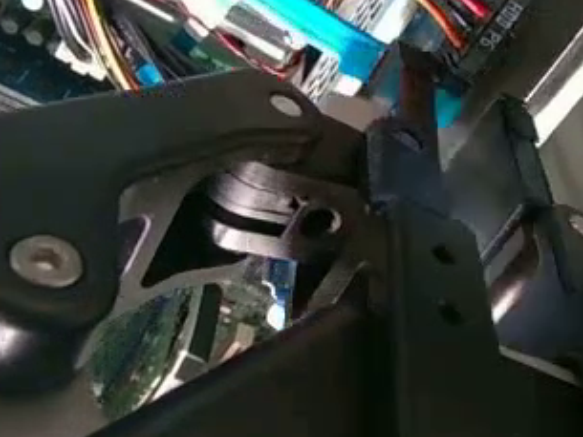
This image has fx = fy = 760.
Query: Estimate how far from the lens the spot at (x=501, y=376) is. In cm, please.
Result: Around 7.6 cm
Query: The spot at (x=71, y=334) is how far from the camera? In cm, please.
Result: Around 7.0 cm
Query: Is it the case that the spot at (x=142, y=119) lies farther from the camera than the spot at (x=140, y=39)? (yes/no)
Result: No
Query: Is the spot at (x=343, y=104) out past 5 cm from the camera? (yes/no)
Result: Yes
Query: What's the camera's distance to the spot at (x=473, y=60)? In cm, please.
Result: Around 14.6 cm
